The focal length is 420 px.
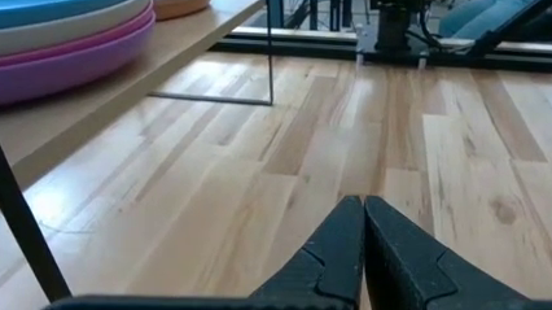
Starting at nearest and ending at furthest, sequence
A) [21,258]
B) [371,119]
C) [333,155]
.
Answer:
1. [21,258]
2. [333,155]
3. [371,119]

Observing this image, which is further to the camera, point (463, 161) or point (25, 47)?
point (463, 161)

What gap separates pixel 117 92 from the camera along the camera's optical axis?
25.5 cm

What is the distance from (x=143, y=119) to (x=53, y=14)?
357 millimetres

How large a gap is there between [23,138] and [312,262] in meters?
0.186

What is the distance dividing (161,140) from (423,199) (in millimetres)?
306

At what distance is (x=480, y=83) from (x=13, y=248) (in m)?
0.626

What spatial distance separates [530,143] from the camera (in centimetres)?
46.5

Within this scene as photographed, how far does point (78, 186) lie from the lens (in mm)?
437

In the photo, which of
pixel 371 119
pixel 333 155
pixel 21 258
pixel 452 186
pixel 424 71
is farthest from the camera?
pixel 424 71

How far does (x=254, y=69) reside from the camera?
714 millimetres

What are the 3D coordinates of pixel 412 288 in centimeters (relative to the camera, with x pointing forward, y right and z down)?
(6.3, 2.1, 2.0)

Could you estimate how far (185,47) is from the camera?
1.079 feet

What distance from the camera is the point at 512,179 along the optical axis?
40.6cm

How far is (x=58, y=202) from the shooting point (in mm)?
416

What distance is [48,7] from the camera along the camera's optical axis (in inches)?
8.21

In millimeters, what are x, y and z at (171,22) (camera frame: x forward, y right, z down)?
(386, -92, -119)

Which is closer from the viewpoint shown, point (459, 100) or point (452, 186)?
point (452, 186)

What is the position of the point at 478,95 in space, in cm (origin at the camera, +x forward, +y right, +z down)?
(59.1, 30.3, -8.9)

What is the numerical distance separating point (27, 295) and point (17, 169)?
0.577 feet

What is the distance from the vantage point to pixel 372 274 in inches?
3.44

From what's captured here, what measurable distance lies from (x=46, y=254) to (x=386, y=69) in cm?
60.5

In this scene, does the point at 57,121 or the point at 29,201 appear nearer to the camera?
the point at 57,121
